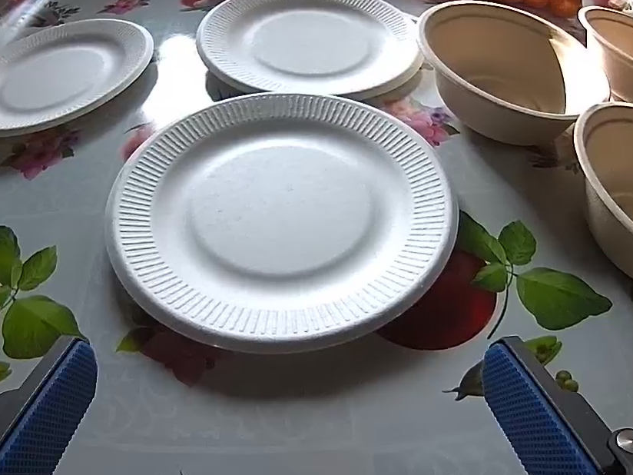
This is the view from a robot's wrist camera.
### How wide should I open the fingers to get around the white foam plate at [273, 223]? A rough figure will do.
17 cm

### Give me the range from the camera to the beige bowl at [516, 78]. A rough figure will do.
31 cm

